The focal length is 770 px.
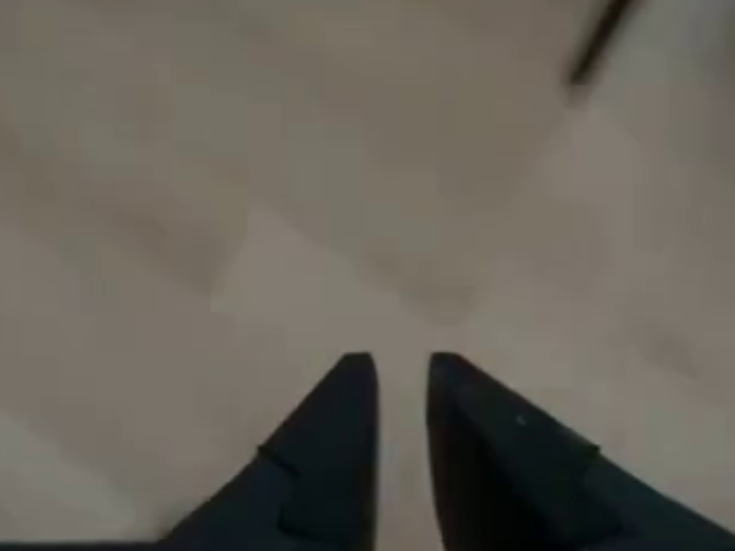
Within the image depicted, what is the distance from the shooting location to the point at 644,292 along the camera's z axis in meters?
0.336

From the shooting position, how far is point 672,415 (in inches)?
12.69

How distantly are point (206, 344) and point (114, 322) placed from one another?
0.133 feet

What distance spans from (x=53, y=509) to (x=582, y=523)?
0.285m

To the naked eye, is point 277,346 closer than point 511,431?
No

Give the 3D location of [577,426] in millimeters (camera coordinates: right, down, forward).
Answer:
(85, 61, 318)

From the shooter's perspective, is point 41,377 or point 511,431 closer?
point 511,431

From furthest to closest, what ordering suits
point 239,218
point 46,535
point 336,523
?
1. point 239,218
2. point 46,535
3. point 336,523

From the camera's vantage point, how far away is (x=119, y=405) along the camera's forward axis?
0.311 m

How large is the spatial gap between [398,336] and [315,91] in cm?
12.1

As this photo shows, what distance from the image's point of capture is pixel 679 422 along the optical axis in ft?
1.055

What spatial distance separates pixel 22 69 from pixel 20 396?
15.3cm

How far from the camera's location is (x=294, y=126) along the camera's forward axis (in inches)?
13.73

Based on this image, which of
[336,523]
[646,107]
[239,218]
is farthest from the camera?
[646,107]

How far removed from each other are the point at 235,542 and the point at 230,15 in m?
0.343

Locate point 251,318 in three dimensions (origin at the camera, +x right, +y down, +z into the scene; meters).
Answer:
(-0.049, 0.018, 0.323)

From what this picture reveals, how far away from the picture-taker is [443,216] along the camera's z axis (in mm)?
341

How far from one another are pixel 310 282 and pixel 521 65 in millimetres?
145

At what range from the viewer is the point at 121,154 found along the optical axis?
0.340 meters

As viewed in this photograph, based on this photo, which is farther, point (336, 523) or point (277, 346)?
point (277, 346)

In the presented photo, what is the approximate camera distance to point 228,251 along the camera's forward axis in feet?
1.086

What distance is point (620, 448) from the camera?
0.317 m

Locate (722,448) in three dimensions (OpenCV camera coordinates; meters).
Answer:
(0.143, 0.070, 0.319)
